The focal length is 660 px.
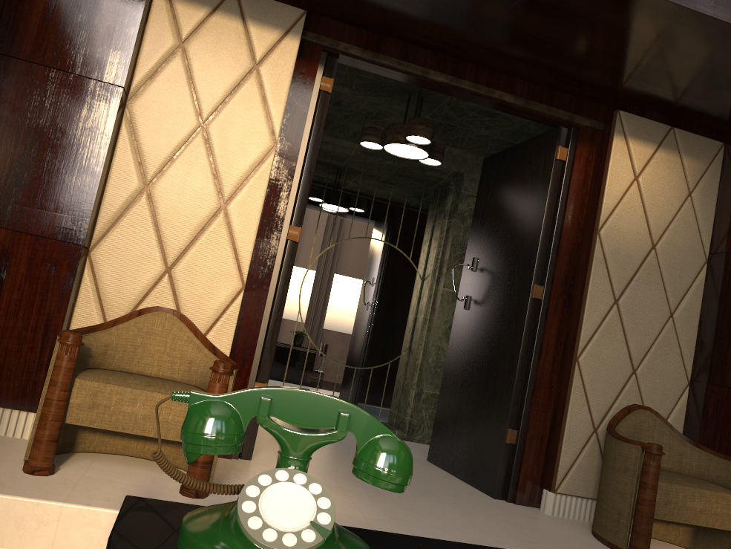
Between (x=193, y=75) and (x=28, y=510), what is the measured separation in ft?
5.48

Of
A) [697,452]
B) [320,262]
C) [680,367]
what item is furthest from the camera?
[320,262]

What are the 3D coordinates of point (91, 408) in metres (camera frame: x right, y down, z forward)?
(-0.84, 0.41, 2.01)

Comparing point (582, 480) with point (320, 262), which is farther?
point (320, 262)

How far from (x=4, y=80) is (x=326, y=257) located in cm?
258

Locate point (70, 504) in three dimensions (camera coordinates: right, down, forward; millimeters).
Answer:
(-775, 605, 1731)

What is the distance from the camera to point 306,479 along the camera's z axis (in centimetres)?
50

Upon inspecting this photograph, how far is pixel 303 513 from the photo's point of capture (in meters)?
0.47

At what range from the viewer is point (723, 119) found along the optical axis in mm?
3080

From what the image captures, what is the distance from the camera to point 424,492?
9.30 feet

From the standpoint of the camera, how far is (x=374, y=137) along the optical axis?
12.2 feet

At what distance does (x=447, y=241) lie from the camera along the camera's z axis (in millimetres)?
4600

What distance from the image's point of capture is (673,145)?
123 inches

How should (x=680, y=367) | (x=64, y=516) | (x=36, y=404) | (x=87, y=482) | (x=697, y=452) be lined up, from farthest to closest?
(x=680, y=367) > (x=697, y=452) > (x=36, y=404) > (x=87, y=482) > (x=64, y=516)

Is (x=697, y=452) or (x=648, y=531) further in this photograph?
(x=697, y=452)

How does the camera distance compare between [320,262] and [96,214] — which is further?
[320,262]

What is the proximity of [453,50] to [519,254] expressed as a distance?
103 cm

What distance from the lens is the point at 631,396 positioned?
9.82ft

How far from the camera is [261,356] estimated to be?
9.11 feet

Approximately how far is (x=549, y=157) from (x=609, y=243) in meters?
0.52

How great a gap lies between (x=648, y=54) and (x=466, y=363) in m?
1.73

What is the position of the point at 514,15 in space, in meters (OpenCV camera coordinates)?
(0.58, -1.01, 2.56)

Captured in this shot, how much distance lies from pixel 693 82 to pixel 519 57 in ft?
2.42
